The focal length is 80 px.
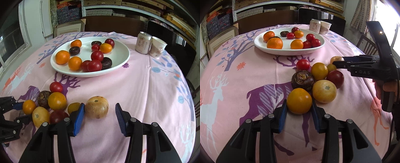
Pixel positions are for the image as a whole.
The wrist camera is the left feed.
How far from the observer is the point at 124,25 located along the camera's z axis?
29.28 inches

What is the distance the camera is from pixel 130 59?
236 mm

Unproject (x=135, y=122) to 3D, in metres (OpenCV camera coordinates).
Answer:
(0.039, 0.040, 0.072)

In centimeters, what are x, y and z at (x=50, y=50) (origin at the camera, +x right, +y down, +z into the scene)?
(-26.1, -18.5, 31.3)

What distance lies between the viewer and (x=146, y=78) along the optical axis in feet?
0.600

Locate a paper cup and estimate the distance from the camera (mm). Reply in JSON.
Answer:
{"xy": [157, 47], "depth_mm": 215}

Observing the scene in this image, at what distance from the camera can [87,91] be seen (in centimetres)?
16.1

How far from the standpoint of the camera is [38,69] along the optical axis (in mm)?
216

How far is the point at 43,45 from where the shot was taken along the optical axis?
38.0cm

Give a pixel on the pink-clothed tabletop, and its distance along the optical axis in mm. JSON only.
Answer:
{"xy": [143, 87], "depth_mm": 164}

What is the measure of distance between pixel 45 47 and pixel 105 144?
55.4 centimetres

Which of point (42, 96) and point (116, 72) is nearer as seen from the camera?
point (42, 96)

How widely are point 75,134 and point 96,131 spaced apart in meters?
0.060

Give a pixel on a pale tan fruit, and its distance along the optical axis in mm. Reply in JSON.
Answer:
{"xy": [97, 107], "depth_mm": 106}

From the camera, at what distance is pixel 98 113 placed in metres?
0.105

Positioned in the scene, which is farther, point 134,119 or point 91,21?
point 91,21

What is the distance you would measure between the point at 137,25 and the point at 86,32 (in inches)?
28.61

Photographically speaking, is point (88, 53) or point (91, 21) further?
point (91, 21)

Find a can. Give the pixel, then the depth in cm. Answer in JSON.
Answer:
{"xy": [143, 43], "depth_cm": 23.8}

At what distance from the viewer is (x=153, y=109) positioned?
5.00 inches

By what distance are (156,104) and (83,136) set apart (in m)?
0.160
